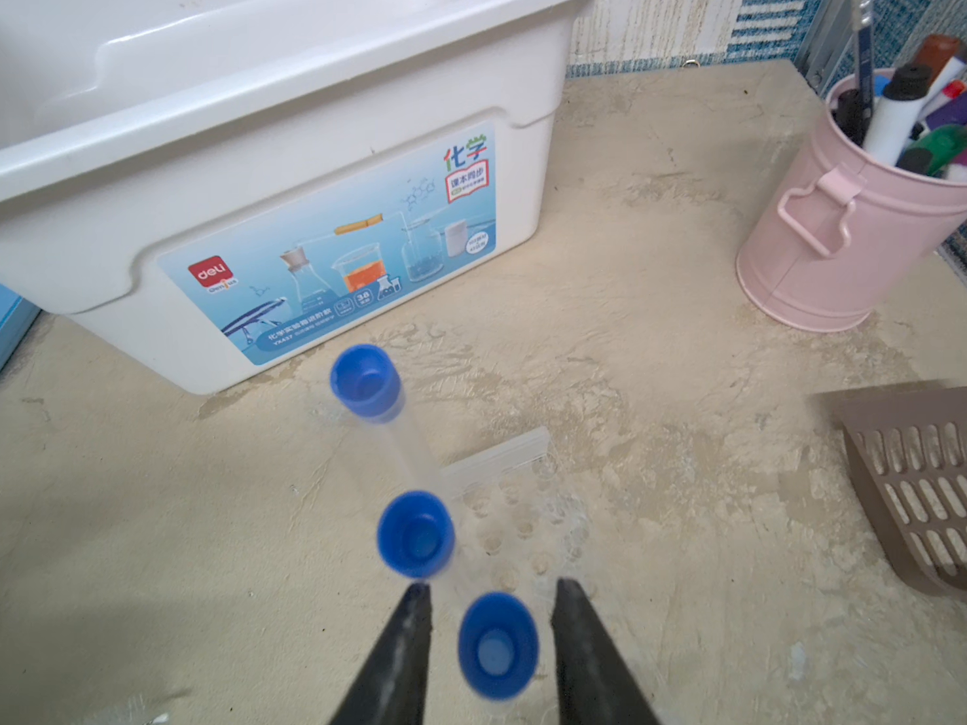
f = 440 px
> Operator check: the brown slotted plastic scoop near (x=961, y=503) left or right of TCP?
right
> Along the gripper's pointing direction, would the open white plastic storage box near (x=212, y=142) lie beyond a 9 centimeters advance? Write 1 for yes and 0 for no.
1
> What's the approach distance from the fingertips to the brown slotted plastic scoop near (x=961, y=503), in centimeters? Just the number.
12.0
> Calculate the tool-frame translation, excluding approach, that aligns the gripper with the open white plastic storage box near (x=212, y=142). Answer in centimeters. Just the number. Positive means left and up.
[11.0, 8.1]
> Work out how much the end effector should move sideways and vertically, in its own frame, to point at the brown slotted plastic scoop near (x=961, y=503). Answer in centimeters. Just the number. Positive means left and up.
[-26.0, -8.8]
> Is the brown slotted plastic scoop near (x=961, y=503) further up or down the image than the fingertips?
up
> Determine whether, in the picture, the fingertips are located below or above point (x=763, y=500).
below
